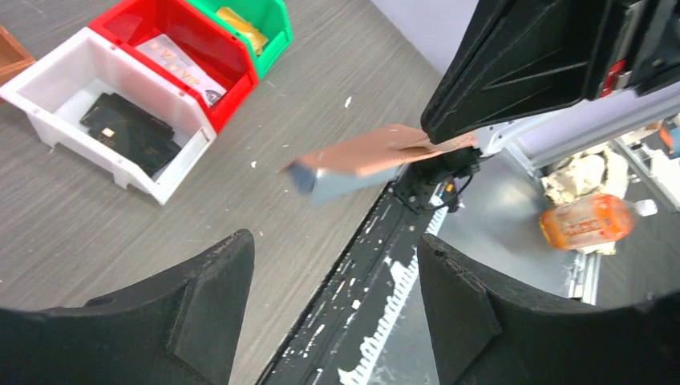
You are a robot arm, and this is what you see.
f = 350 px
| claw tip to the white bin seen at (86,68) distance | 447 mm. |
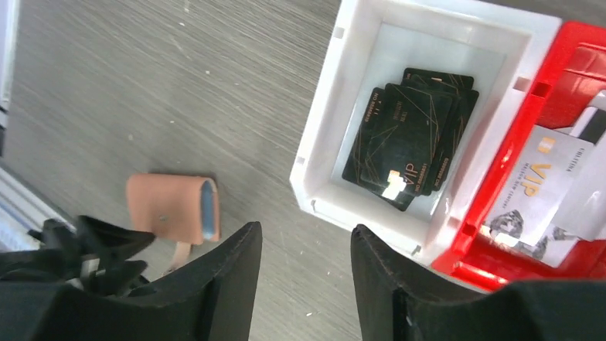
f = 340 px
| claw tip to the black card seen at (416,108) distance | 173 mm. |
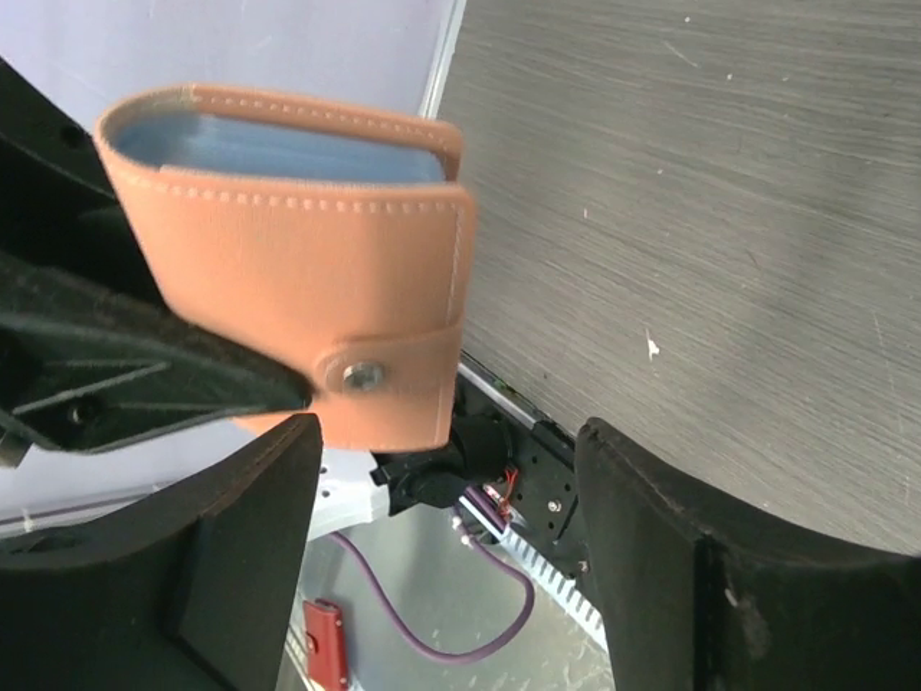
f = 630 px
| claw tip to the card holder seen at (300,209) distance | 63 mm. |
